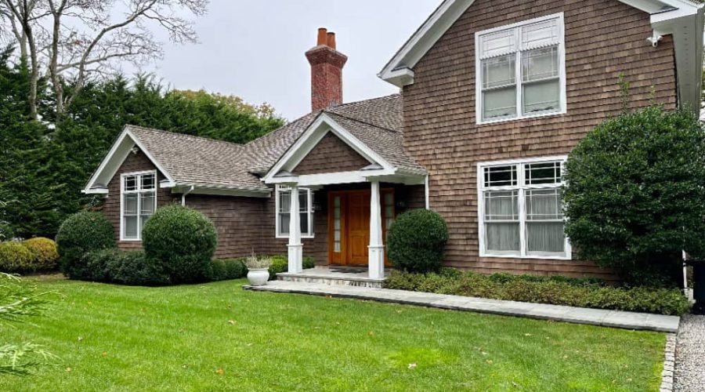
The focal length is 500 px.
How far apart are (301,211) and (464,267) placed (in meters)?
5.95

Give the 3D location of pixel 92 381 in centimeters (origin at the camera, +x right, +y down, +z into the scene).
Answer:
(-266, 189, 509)

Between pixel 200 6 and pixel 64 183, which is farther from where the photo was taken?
pixel 200 6

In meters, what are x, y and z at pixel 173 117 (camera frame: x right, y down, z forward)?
(-8.33, -3.63, 23.16)

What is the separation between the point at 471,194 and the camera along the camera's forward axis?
37.2 feet

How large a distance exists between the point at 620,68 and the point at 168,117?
18.7 meters

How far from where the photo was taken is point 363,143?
11336 mm

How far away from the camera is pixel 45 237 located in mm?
17625

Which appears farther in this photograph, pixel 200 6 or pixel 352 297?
pixel 200 6

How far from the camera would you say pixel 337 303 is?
9.61 meters

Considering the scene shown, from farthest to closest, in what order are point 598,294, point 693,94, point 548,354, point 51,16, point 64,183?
point 51,16 > point 64,183 > point 693,94 > point 598,294 > point 548,354

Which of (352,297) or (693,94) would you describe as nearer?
(352,297)

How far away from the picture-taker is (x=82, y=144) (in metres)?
19.4

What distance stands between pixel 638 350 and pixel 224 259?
11322 mm

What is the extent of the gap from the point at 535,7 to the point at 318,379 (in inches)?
361

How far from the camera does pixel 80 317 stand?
8172 millimetres

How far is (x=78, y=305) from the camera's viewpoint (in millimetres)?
9445

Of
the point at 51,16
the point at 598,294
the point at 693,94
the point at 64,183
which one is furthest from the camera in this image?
the point at 51,16

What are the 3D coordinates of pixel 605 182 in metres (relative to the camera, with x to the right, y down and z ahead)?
(4.33, -0.24, 8.54)

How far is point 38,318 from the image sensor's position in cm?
802

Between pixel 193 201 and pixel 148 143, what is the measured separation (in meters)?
2.43

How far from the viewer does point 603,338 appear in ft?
22.6

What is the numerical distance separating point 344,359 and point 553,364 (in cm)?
239
